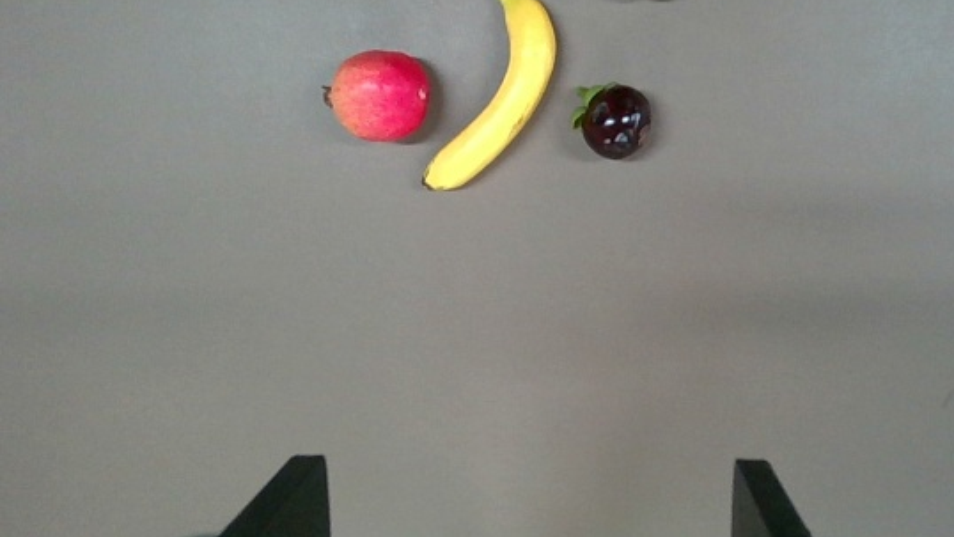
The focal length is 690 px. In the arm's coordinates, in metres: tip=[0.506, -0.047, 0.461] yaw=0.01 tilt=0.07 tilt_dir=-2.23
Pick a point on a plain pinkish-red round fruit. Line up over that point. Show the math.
Plain pinkish-red round fruit: pixel (376, 94)
Going straight down, the gripper lands at: (585, 228)
Gap right in the picture ≈ -0.161 m
Gap up in the picture ≈ 0.120 m
Picture right, in the arm's axes = (cos(yaw), sin(yaw)) = (cos(0.01), sin(0.01)) = (1.000, 0.010)
Picture up, in the arm's axes = (-sin(yaw), cos(yaw)) = (-0.010, 1.000)
Move = gap right * picture right + gap up * picture up = -0.161 * (1.000, 0.010) + 0.120 * (-0.010, 1.000) = (-0.162, 0.118) m
New position = tip + move = (0.506, -0.047) + (-0.162, 0.118) = (0.344, 0.071) m
Length of the move = sqrt((-0.162)^2 + 0.118^2) = 0.200 m
Lined up before moving (within 0.02 m)? 0.200 >= 0.02, so no
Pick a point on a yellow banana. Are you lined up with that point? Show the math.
Yellow banana: pixel (502, 119)
Going straight down, the gripper lands at: (585, 228)
Gap right in the picture ≈ -0.066 m
Gap up in the picture ≈ 0.099 m
Picture right, in the arm's axes = (cos(yaw), sin(yaw)) = (cos(0.01), sin(0.01)) = (1.000, 0.010)
Picture up, in the arm's axes = (-sin(yaw), cos(yaw)) = (-0.010, 1.000)
Move = gap right * picture right + gap up * picture up = -0.066 * (1.000, 0.010) + 0.099 * (-0.010, 1.000) = (-0.067, 0.098) m
New position = tip + move = (0.506, -0.047) + (-0.067, 0.098) = (0.439, 0.051) m
Length of the move = sqrt((-0.067)^2 + 0.098^2) = 0.119 m
Lined up (within 0.02 m)? 0.119 >= 0.02, so no
